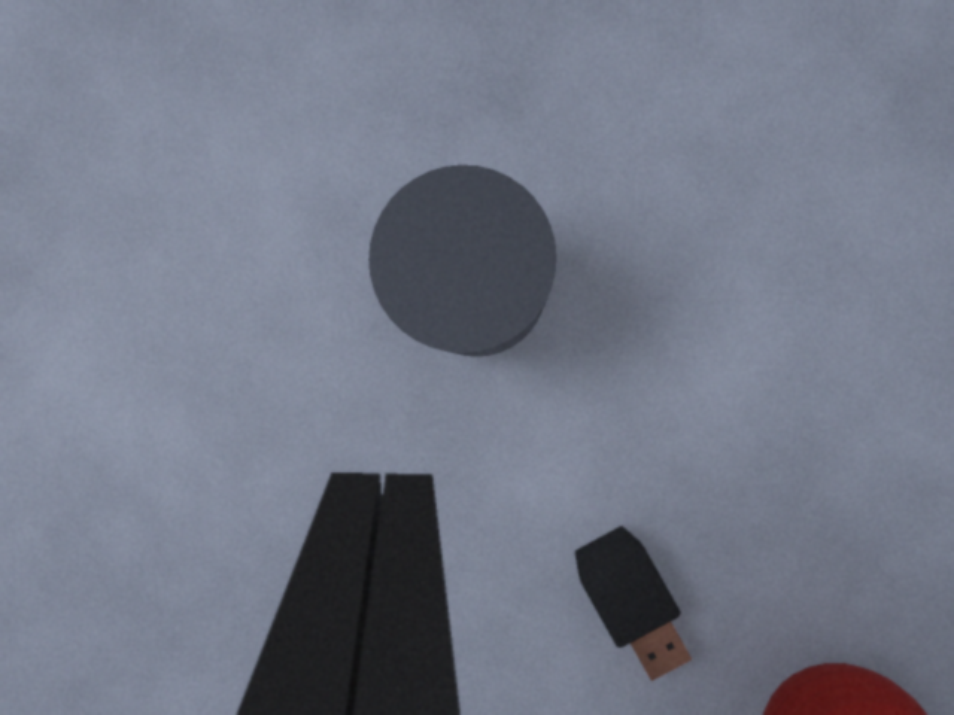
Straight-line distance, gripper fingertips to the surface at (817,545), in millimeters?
138 millimeters away.

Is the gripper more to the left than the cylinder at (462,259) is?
yes

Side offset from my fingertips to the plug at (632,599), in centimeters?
5.3 centimeters right or so.

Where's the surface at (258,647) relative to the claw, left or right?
From what I can see, left.

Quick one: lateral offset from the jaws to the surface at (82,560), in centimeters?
It's 9.6 centimeters left.

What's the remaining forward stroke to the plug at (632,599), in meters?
0.039 meters or so.

